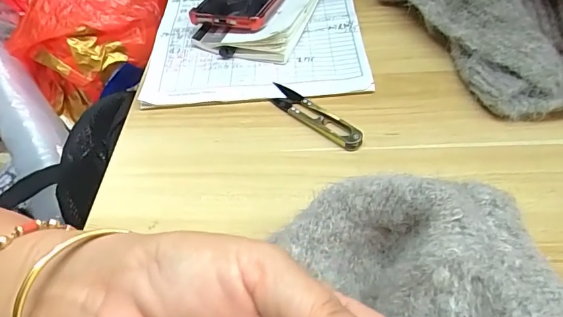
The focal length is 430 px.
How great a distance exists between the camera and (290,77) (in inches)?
15.32

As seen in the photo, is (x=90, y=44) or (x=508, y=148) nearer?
(x=508, y=148)

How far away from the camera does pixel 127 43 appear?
0.555 meters

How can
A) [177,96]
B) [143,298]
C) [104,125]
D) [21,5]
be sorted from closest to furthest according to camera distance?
1. [143,298]
2. [177,96]
3. [104,125]
4. [21,5]

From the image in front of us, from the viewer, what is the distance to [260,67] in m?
0.398

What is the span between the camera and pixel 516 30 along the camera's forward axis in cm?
35.0

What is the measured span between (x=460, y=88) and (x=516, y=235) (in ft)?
0.646

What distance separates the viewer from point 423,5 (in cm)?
40.7

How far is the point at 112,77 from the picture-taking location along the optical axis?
21.92 inches

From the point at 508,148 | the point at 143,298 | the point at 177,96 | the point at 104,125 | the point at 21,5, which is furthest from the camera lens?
the point at 21,5

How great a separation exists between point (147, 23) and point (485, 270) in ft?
1.685

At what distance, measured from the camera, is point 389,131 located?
34.6 centimetres

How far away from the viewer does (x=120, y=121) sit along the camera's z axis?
394 millimetres

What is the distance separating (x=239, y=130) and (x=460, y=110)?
0.600ft

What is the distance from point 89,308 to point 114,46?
471 mm

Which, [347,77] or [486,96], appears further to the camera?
[347,77]

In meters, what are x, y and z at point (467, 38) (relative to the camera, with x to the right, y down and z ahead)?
(0.161, -0.103, 0.370)

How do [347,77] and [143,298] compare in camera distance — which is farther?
[347,77]

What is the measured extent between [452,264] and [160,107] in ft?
0.904

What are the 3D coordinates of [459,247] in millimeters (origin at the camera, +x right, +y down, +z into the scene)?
(75, 38, 181)

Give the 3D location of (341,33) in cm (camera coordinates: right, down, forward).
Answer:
(6.0, -12.4, 42.4)

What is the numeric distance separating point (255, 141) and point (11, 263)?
0.190 metres

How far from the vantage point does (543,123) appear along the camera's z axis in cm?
33.3
